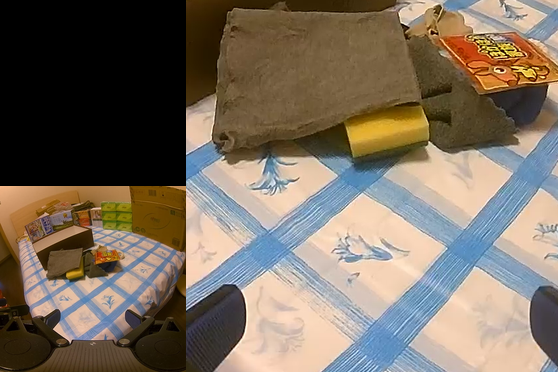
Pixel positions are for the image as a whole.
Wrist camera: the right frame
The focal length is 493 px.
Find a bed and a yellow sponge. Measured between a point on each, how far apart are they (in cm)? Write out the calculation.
Bed: at (403, 215), depth ≈ 40.8 cm
Yellow sponge: at (386, 133), depth ≈ 42.1 cm
Gap across the image ≈ 7.0 cm
Depth gap = 42.1 − 40.8 = 1.3 cm
Distance = √(gap across the image² + depth gap²) = √(7.0² + 1.3²) = 7.1 cm
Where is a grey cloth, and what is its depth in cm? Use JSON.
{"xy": [311, 70], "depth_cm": 45.0}
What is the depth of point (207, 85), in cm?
48.5
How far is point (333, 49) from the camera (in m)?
0.461
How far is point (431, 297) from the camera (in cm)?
35.5
